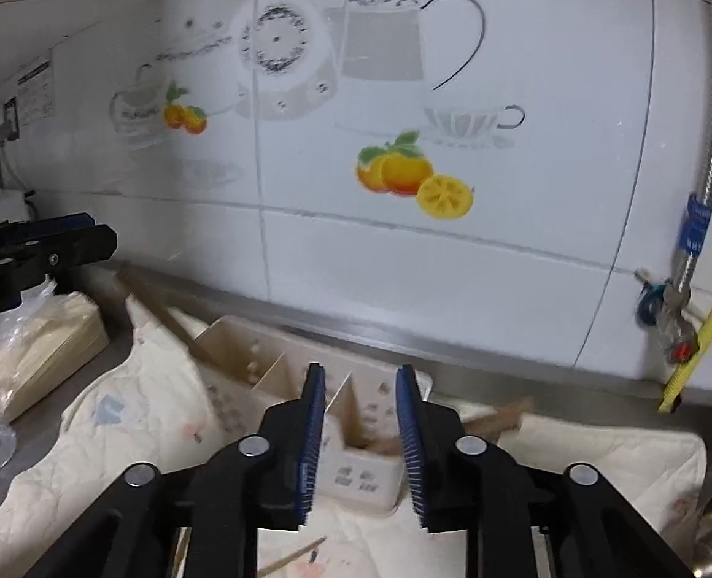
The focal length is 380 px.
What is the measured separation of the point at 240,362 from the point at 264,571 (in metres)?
0.20

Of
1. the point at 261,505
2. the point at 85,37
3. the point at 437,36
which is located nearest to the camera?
the point at 261,505

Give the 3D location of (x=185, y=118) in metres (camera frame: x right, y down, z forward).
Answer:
(-0.178, -0.177, 0.336)

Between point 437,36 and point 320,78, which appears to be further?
point 320,78

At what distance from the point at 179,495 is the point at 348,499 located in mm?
284

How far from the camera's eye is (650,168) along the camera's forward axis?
0.21 meters

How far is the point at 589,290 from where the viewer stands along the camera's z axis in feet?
0.93

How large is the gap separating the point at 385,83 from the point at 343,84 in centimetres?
3.5

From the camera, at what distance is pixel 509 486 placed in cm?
6.4

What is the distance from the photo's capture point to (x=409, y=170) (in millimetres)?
292

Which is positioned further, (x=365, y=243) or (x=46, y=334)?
(x=46, y=334)

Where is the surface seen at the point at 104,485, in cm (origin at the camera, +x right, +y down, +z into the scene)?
(-26.7, 21.1, 29.6)

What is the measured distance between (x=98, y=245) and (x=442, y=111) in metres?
0.25

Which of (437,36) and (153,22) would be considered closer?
(437,36)

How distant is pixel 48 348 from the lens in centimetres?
40.4

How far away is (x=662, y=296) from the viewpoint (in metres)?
0.24

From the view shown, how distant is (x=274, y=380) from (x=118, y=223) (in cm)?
34.7

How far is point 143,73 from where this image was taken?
32.3cm

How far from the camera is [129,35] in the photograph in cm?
30.3

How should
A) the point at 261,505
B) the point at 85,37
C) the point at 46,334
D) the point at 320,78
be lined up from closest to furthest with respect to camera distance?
the point at 261,505, the point at 320,78, the point at 85,37, the point at 46,334

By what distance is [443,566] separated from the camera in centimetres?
25.9

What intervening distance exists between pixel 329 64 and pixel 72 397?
521 millimetres

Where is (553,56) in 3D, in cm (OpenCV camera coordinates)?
(14.2, -16.6, 20.7)
